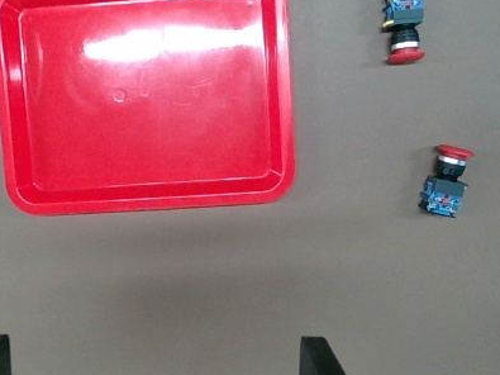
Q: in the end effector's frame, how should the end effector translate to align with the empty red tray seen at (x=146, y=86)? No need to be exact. Translate 0.04 m to the left and 0.11 m up.
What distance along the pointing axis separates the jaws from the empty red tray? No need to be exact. Around 0.42 m forward.
